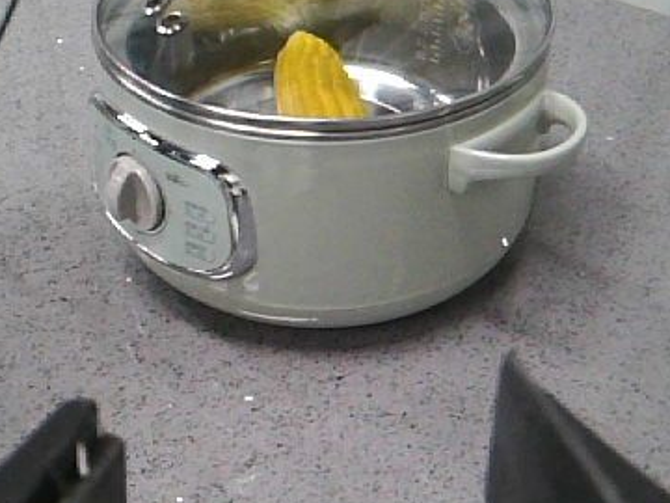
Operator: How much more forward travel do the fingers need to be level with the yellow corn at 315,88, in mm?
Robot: 393
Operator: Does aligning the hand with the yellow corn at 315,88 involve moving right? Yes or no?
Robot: Yes
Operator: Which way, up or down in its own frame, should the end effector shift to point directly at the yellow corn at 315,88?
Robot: down
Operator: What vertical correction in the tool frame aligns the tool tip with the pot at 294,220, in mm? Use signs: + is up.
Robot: -80
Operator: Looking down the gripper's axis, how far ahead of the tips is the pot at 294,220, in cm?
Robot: 29
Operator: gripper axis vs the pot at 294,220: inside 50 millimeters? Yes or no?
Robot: No
